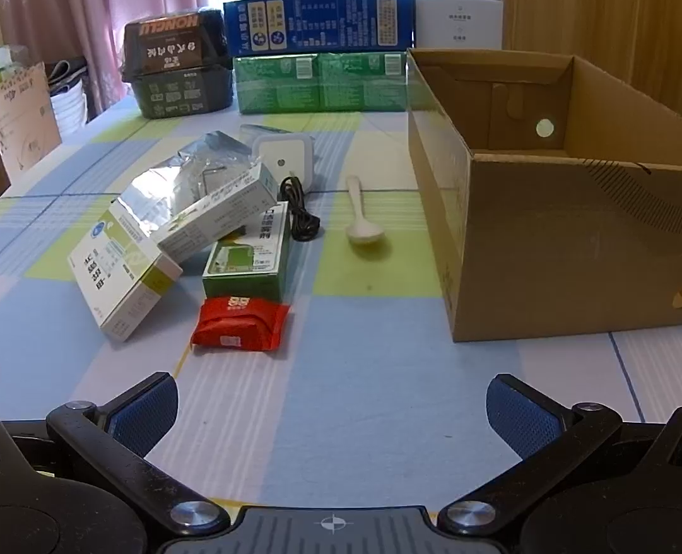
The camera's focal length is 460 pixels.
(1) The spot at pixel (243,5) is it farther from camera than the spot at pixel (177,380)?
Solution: Yep.
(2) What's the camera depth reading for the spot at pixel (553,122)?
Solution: I'd estimate 517 mm.
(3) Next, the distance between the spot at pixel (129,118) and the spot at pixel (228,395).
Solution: Somewhere around 646 mm.
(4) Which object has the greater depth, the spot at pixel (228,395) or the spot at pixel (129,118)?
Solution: That would be the spot at pixel (129,118).
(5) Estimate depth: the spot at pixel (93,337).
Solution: 313 mm.
